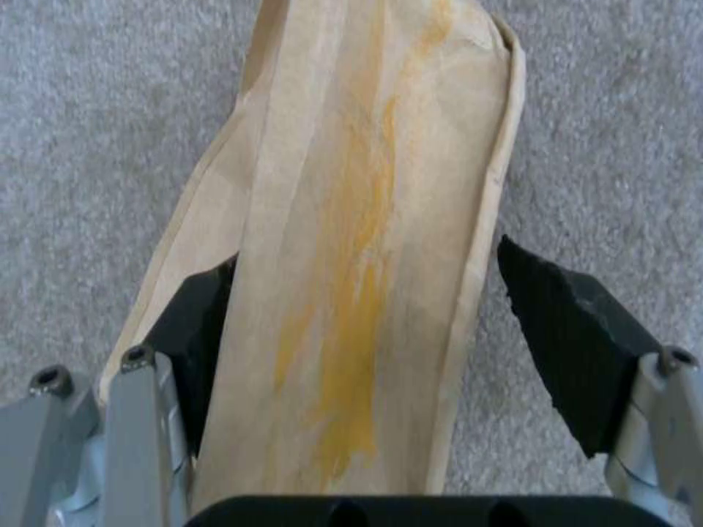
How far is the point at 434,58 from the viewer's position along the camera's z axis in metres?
0.151

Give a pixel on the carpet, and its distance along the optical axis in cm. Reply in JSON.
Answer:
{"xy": [110, 110], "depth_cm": 17.1}

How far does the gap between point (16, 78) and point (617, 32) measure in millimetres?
289

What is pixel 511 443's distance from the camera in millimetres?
159

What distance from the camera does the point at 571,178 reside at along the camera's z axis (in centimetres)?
16.4

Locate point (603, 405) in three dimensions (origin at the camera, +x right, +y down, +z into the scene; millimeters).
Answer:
(63, 27, 90)

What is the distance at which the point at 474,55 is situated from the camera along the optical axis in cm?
15.0

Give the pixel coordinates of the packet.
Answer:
[366,205]

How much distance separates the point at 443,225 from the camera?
0.137 m

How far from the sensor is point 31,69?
0.567 ft

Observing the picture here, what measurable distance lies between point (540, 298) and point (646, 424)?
37 mm

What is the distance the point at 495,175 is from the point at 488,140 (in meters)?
0.015

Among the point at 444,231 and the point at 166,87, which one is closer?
the point at 444,231

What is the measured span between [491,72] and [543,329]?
84mm

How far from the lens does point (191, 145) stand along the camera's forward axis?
0.169 m

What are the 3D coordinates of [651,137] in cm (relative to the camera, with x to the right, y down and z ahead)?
(13.8, -4.4, 16.4)

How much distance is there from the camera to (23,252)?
0.169m
